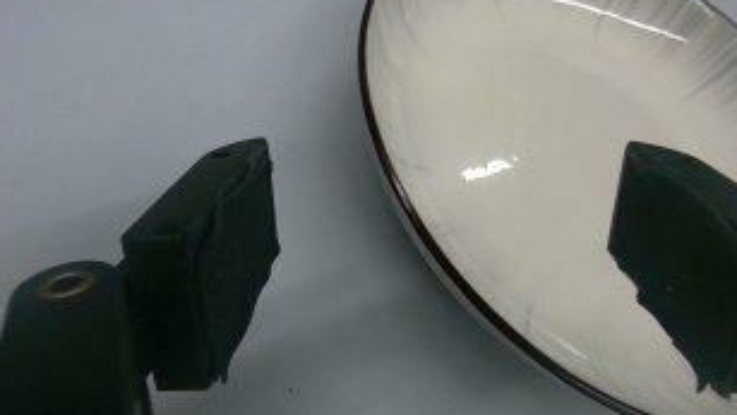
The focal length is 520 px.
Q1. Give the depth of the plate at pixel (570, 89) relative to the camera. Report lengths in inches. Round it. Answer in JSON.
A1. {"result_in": 8}

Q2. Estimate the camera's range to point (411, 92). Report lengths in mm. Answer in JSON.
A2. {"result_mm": 172}

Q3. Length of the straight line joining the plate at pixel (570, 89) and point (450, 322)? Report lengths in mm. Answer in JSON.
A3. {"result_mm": 116}

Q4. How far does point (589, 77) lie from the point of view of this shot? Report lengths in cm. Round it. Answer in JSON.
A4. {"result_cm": 21}

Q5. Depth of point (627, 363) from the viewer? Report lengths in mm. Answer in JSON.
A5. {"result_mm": 145}

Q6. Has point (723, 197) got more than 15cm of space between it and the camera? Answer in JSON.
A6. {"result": false}

